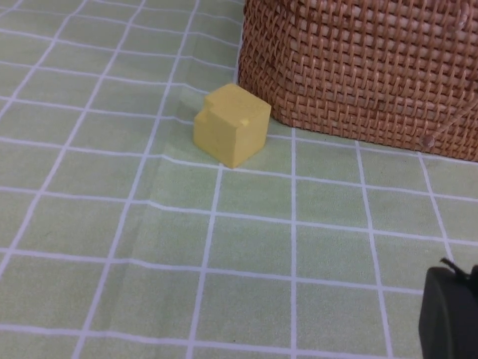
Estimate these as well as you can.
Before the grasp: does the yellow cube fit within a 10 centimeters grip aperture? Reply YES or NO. YES
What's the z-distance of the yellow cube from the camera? 27.9 centimeters.
